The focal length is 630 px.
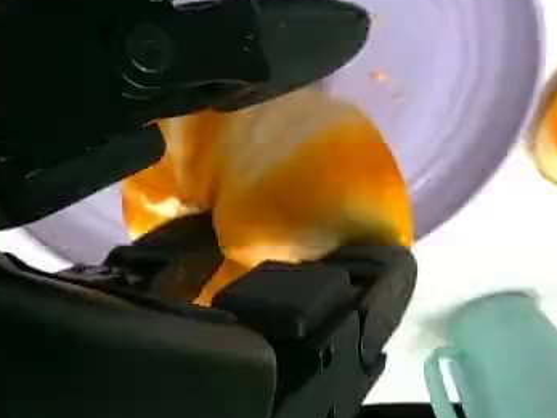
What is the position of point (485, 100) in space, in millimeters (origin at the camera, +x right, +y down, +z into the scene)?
(79, -42, 239)

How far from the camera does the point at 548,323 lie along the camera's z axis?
384mm

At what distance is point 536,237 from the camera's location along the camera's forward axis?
346 mm

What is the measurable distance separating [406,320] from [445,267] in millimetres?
55

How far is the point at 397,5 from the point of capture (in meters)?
0.212

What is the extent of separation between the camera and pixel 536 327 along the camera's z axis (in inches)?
14.81

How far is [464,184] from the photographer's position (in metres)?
0.261

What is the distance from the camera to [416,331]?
1.334 ft

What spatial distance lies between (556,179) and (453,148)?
0.182 feet

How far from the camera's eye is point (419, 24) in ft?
0.717

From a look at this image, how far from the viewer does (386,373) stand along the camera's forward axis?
1.471 ft

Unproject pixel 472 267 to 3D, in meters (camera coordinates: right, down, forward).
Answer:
(0.111, 0.034, 0.359)
